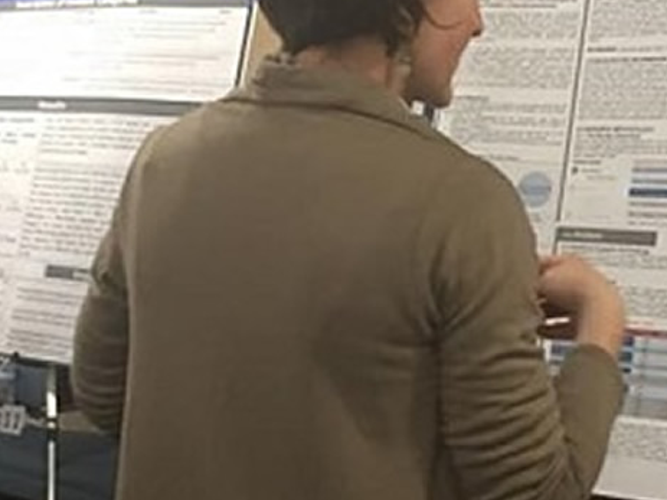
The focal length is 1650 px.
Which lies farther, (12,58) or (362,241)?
(12,58)

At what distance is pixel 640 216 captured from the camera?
2009mm

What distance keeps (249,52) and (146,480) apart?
137 cm

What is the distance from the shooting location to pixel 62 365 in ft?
8.54

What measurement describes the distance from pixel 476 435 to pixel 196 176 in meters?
0.27

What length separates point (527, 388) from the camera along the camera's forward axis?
1128 mm

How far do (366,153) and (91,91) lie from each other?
5.17 ft

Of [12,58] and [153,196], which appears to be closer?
[153,196]

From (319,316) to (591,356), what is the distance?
25cm

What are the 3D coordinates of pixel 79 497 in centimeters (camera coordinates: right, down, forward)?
(-56, 55, 362)

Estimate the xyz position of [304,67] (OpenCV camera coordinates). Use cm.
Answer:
(-2, -13, 119)

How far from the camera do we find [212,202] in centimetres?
117

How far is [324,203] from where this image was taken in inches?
44.5

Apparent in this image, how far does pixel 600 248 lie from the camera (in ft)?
6.68

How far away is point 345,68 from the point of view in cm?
119

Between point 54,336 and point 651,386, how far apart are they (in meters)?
1.04

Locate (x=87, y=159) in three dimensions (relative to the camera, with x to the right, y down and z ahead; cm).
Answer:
(-39, -14, 263)

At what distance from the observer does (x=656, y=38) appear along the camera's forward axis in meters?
2.05

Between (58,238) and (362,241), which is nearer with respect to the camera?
(362,241)

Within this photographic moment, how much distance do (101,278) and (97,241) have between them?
4.02 feet

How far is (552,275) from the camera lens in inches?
52.7
